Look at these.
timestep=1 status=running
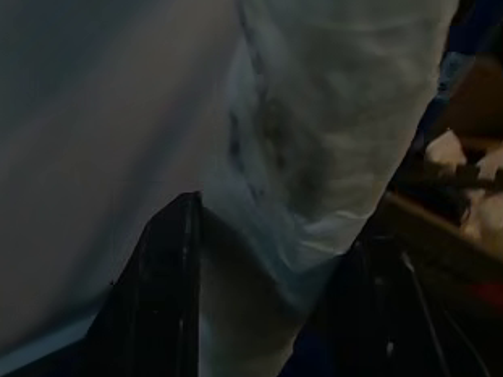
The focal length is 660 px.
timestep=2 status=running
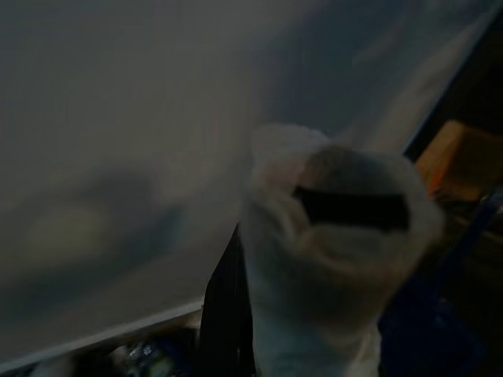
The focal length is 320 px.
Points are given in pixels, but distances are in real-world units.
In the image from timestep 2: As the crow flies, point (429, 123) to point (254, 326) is 40.2 cm.
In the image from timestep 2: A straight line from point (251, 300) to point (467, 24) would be 34.1 cm long.
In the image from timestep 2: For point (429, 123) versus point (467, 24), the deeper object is point (429, 123).
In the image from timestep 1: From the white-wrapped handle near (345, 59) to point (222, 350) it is 5.3 cm.
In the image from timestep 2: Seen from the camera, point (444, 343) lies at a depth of 89.1 cm.
